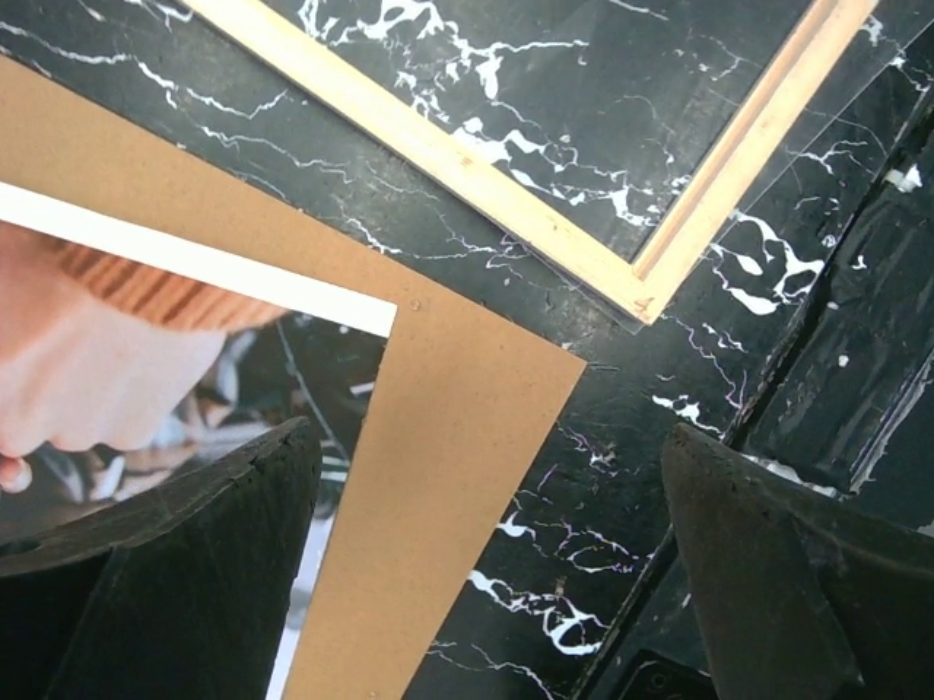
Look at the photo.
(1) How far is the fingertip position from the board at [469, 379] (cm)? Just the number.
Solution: 15.7
